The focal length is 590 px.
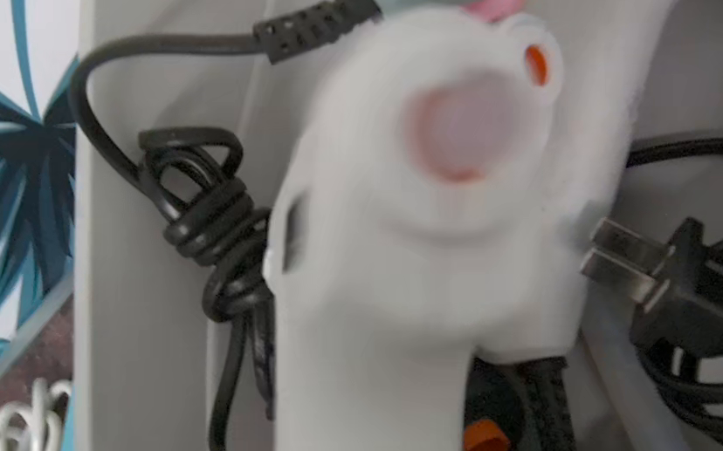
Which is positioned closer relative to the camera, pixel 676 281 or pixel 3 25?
pixel 676 281

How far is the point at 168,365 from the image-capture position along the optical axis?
7.45 inches

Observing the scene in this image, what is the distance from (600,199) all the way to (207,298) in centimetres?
12.2

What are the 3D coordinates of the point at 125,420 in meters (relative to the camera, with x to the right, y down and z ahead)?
(-0.074, 0.058, 0.176)

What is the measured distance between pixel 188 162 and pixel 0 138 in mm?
181

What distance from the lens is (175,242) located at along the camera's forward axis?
19.0cm

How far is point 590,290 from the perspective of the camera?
0.471 feet

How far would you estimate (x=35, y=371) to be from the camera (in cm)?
39.3

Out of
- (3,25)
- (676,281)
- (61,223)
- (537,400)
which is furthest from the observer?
(61,223)

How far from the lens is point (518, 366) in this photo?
146mm

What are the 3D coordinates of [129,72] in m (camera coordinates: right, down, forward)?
(-0.078, -0.047, 0.201)

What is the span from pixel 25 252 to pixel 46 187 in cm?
6.6

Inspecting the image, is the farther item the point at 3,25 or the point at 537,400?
the point at 3,25

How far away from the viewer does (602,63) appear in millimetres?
143

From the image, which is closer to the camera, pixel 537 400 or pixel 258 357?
pixel 537 400

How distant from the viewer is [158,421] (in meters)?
0.183

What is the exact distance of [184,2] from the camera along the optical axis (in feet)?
0.724

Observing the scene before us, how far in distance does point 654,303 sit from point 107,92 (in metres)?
0.169

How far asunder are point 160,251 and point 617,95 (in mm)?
142

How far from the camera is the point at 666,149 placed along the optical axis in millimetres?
160

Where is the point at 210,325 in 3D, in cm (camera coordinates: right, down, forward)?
(-5.4, 3.4, 20.2)

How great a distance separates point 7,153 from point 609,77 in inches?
11.97

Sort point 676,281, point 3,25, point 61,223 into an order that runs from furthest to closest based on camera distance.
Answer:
1. point 61,223
2. point 3,25
3. point 676,281
